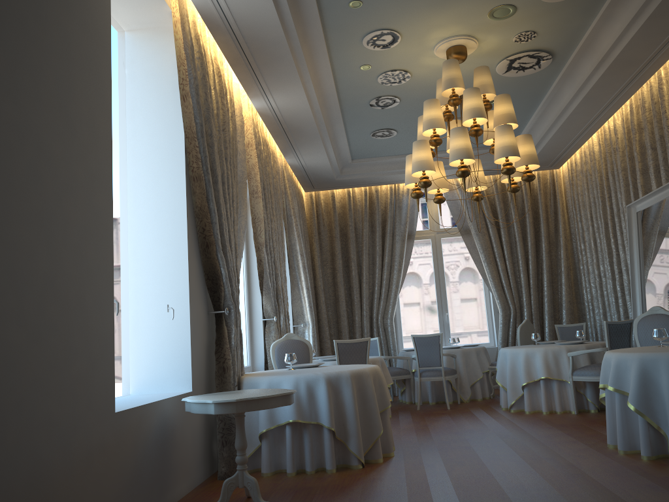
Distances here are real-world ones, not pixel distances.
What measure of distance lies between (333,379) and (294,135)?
4.34 meters

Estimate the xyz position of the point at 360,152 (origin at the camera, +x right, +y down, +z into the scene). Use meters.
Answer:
(0.45, -1.73, 10.16)

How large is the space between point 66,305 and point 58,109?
3.46 feet

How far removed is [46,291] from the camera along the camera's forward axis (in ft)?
9.41

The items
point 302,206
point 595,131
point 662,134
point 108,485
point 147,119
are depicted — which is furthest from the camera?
point 302,206

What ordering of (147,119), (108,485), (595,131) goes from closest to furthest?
(108,485) < (147,119) < (595,131)

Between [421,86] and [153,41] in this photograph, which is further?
[421,86]

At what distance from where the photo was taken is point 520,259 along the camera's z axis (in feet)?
35.8

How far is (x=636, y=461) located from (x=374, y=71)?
16.4ft

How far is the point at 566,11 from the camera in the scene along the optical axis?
19.8 ft

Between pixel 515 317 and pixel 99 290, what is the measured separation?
8821mm

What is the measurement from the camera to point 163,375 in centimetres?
486

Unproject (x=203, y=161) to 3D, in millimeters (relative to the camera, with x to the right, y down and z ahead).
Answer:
(-1177, -801, 5204)

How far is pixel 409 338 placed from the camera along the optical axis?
1771 cm

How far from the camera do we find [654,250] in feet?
23.5

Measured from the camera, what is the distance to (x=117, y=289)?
18829 mm

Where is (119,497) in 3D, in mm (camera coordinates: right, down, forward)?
(-1275, 1461, 3442)

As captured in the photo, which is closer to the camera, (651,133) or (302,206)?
(651,133)

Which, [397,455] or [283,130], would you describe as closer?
[397,455]

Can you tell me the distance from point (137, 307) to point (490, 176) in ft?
26.9

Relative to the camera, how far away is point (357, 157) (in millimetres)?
10444

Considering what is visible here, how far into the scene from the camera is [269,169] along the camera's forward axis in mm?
8158

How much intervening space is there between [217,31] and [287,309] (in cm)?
395
